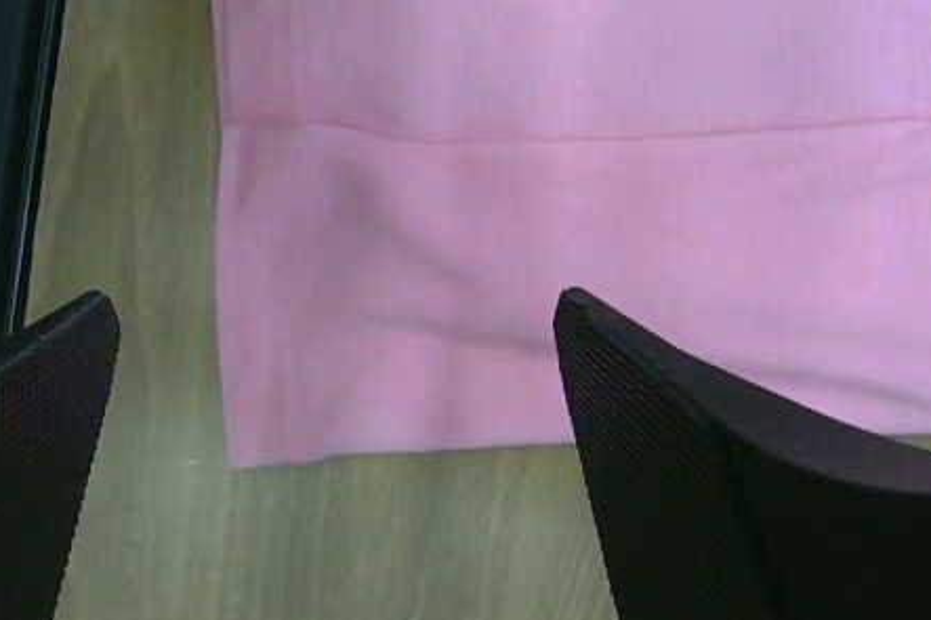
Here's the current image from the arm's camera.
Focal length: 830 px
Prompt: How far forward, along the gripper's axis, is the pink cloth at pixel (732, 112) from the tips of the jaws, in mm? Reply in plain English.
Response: Along the gripper's pointing direction, the pink cloth at pixel (732, 112) lies ahead of the fingertips by 85 mm.

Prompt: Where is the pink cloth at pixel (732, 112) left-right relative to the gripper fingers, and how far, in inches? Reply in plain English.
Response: Compared with the fingertips, the pink cloth at pixel (732, 112) sits off to the side by 4.3 in to the right.

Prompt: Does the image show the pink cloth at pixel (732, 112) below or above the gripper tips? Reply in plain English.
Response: In the image, the pink cloth at pixel (732, 112) is above the gripper tips.

